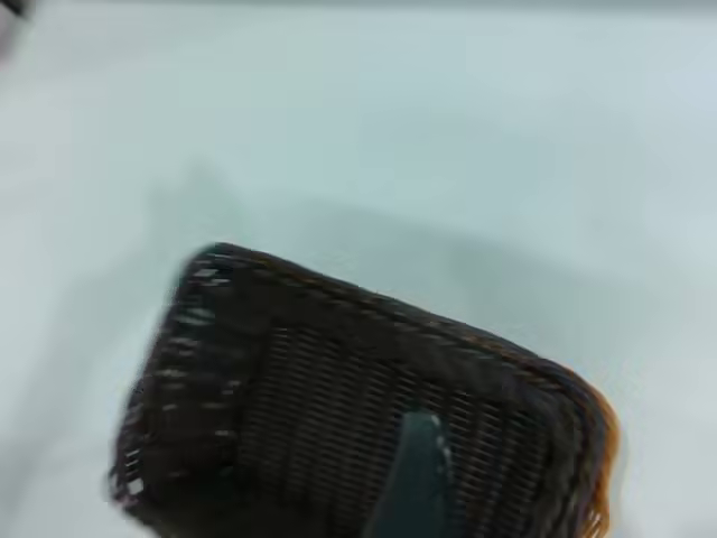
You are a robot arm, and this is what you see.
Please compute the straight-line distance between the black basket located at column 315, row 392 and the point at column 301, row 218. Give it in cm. Measured point to point, the black basket located at column 315, row 392 and the point at column 301, row 218 are 16.8cm apart.
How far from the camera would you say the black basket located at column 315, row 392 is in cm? The z-distance from the camera to the black basket located at column 315, row 392 is 55.9cm.
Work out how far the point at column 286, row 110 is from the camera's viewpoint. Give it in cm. The camera's distance to the point at column 286, row 110 comes out to 67.9cm.
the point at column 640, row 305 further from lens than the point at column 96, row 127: No.
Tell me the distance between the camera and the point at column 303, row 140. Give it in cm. The camera is separated from the point at column 303, row 140 by 66.0cm.
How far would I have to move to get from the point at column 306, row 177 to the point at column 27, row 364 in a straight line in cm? In the real scene, the point at column 306, row 177 and the point at column 27, row 364 are separated by 35.3cm, point to point.
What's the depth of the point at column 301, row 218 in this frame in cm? The camera depth at the point at column 301, row 218 is 63.4cm.
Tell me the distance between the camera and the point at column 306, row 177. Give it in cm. In camera coordinates, the point at column 306, row 177 has a depth of 64.5cm.
